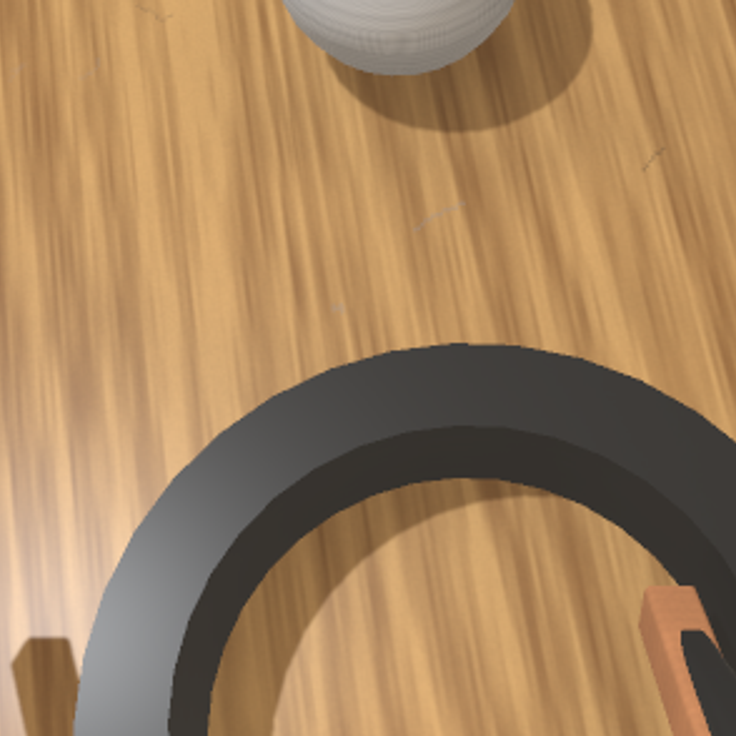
left or right from the jaws to the roll of tape near <401, 444>	Right
lateral and vertical TCP move to the point at <552, 401>	Right: 34 mm, up: 23 mm
gripper tip distance to the point at <304, 86>	97 mm
